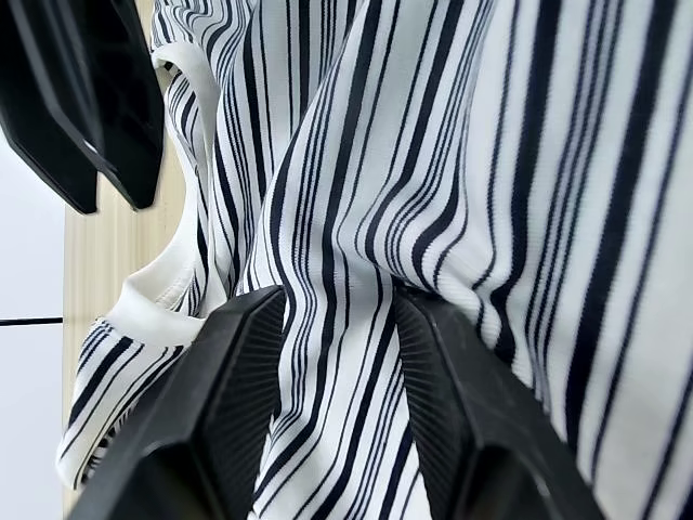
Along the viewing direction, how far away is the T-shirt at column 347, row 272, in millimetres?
Looks like 106 mm.
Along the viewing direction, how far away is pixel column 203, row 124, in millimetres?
Looks like 181 mm.
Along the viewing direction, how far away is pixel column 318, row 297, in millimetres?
Looks like 113 mm.
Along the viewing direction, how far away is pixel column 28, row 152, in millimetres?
Looks like 101 mm.
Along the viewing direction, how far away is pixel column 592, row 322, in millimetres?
Looks like 64 mm.
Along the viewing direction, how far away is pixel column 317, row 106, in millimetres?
Looks like 101 mm.
